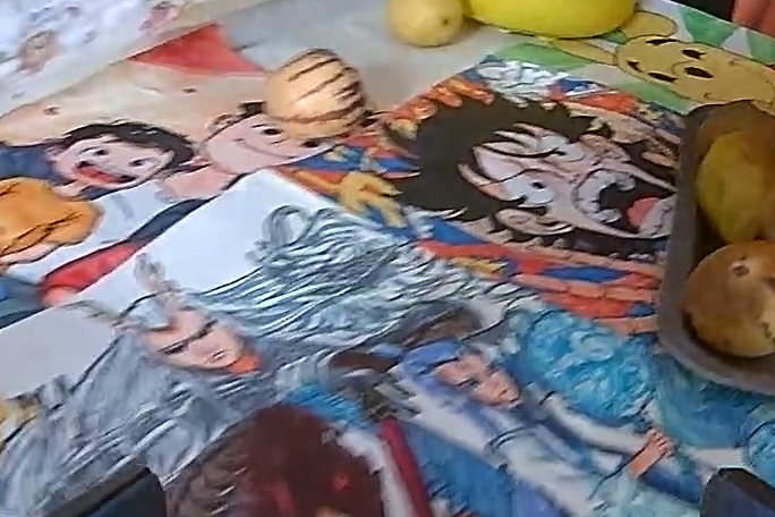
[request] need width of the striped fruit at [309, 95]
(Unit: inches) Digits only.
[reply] 1.9
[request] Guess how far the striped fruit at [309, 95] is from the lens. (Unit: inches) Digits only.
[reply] 17.0
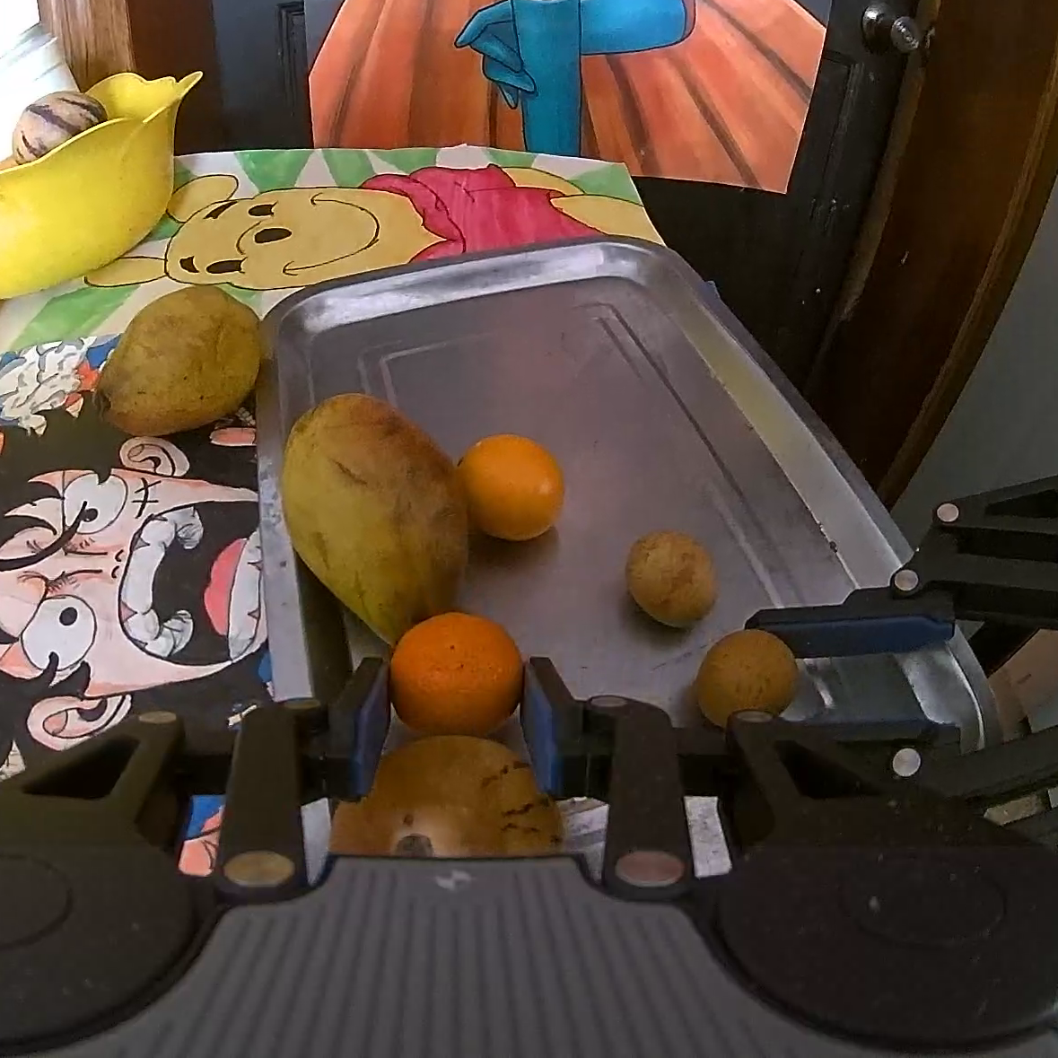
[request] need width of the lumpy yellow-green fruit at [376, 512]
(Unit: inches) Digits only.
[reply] 2.5
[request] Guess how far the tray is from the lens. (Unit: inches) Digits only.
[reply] 10.8
